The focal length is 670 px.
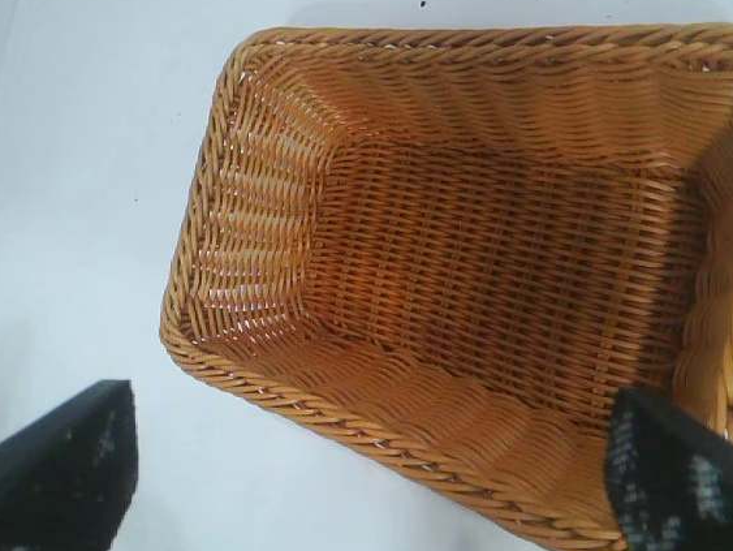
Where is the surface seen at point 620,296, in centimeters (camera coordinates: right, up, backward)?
(11.8, -0.9, -31.0)

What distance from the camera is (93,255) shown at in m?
0.54

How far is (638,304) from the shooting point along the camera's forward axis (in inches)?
12.09

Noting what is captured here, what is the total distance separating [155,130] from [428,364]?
11.72 inches

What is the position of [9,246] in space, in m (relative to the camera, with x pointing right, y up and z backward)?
(-0.320, 0.026, -0.605)

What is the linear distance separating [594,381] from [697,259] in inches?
2.79

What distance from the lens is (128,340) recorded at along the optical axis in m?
0.51

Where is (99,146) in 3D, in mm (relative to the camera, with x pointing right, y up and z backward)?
(-219, 106, -551)

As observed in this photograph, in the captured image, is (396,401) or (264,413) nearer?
(396,401)

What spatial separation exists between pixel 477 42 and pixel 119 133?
0.36 meters

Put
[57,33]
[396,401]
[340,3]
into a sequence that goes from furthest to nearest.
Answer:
1. [57,33]
2. [340,3]
3. [396,401]

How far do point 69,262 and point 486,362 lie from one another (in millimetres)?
378

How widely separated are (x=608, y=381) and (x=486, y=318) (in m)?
0.07

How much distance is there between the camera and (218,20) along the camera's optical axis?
1.605 feet

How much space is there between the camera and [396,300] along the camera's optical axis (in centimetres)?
37.3

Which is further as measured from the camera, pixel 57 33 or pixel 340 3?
pixel 57 33

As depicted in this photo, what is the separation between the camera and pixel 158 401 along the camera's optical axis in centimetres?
48.3

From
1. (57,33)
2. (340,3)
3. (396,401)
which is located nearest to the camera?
(396,401)

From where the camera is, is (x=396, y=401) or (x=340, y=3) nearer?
(x=396, y=401)

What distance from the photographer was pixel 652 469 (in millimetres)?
106

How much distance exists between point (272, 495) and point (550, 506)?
23.1 centimetres

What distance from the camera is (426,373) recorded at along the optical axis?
34.4 centimetres

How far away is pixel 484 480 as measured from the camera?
0.804ft
